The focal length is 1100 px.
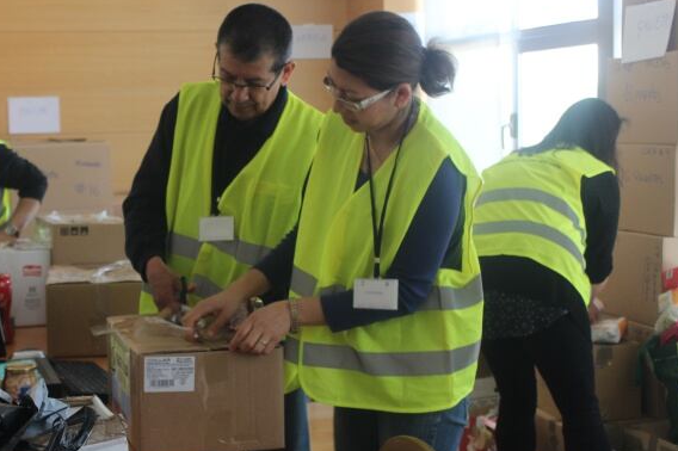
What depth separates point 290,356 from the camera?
7.11 feet

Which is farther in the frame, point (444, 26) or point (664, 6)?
point (444, 26)

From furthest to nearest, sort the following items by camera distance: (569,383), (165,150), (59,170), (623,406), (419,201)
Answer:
(59,170), (623,406), (569,383), (165,150), (419,201)

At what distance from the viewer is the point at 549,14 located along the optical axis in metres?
4.91

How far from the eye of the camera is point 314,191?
222cm

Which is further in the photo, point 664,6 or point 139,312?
point 664,6

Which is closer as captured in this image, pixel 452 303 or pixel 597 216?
pixel 452 303

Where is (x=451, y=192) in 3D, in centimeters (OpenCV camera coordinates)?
(21, -6, 206)

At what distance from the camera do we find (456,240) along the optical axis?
6.99 feet

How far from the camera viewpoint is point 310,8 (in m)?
6.69

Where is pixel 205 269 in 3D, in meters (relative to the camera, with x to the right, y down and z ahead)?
(-0.30, 0.10, 2.44)

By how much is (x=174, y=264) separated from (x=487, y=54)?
3193 millimetres

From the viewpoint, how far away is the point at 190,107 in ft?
8.13

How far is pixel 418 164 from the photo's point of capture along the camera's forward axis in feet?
6.77

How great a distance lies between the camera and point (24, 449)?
56.6 inches

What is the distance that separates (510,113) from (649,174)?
4.81ft

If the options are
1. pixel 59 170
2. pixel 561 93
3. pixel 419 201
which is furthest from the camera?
pixel 59 170

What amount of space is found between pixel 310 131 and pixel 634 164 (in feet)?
6.01

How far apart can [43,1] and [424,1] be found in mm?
2165

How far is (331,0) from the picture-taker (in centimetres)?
673

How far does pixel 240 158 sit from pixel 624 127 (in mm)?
1964

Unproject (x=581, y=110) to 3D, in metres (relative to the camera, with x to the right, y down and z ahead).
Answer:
(0.72, -0.34, 3.32)

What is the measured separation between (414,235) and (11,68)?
470cm
